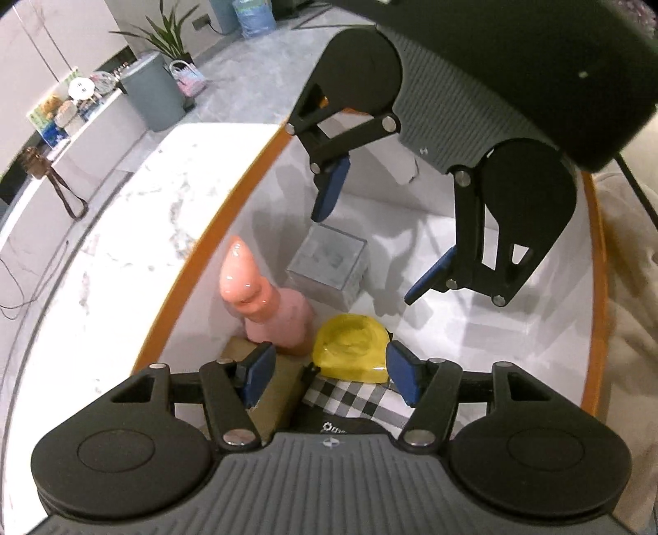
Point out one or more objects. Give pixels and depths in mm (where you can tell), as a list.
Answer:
- brown box (273,385)
- beige cloth (629,329)
- plant (168,37): 1224 mm
- white marble counter (123,255): 317 mm
- pink pump bottle (267,304)
- clear square box (329,268)

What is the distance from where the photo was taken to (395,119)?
0.122m

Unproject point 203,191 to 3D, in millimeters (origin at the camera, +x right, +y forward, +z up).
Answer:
(-149, 333, 98)

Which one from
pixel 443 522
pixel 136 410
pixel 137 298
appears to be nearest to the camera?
pixel 443 522

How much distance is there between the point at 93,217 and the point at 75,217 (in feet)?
0.559

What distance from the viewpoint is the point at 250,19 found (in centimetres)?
166.9

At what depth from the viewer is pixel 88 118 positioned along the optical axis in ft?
3.489

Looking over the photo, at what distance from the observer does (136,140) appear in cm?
133.3

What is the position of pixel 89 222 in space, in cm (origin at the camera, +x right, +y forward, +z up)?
(-113.5, 110.9, 24.4)

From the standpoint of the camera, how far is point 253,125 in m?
0.380

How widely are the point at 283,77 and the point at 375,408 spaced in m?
1.568

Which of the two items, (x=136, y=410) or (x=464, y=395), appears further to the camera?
(x=464, y=395)

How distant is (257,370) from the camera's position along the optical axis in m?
0.114

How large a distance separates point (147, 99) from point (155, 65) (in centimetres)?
18.9

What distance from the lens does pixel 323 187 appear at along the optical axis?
180 millimetres

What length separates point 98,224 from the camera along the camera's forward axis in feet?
1.204

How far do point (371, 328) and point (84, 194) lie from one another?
1.660m
